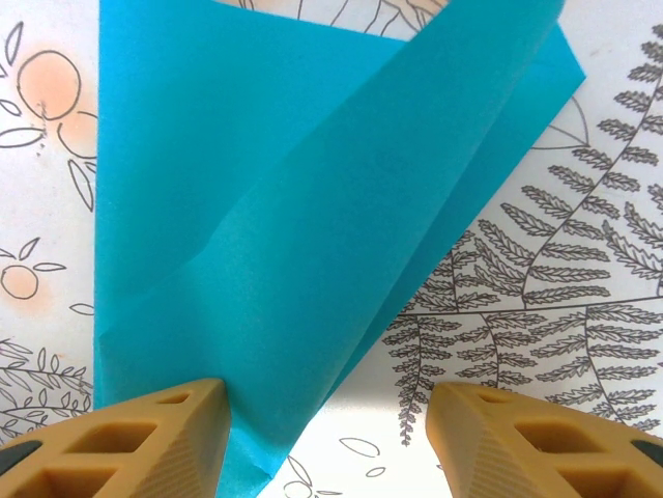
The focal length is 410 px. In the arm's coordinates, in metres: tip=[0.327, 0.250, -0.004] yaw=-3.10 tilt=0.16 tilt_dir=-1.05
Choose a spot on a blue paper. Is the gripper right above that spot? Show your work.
Blue paper: pixel (293, 165)
Going straight down, the gripper lands at: (334, 397)
Offset right in the picture ≈ -0.007 m
Offset up in the picture ≈ 0.053 m
Picture right, in the arm's axes = (cos(yaw), sin(yaw)) = (cos(-3.10), sin(-3.10)) = (-0.999, -0.042)
Picture up, in the arm's axes = (-sin(yaw), cos(yaw)) = (0.042, -0.999)
Move = offset right · picture right + offset up · picture up = -0.007 · (-0.999, -0.042) + 0.053 · (0.042, -0.999) = (0.009, -0.053) m
New position = tip + move = (0.327, 0.250) + (0.009, -0.053) = (0.336, 0.197) m
Length of the move = √(0.009² + (-0.053)²) = 0.054 m
Lined up (within 0.02 m)? 0.054 ≥ 0.02, so no
